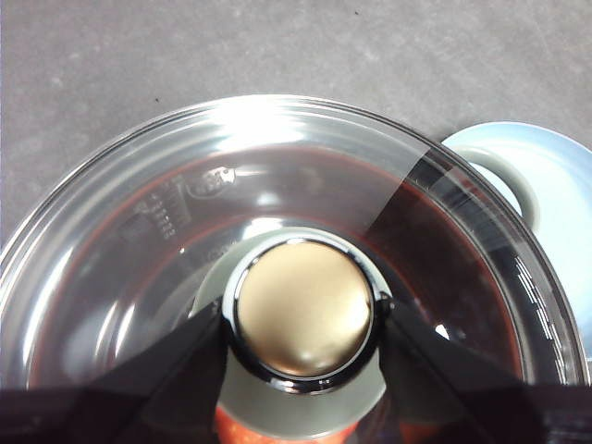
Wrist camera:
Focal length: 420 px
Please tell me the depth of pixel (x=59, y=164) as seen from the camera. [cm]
Approximately 34.6 centimetres.
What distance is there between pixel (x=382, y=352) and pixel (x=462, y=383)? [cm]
Approximately 3.8 centimetres.
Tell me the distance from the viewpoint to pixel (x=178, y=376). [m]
Pixel (x=178, y=376) sits about 0.086 metres away.
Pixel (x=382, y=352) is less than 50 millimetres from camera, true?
No
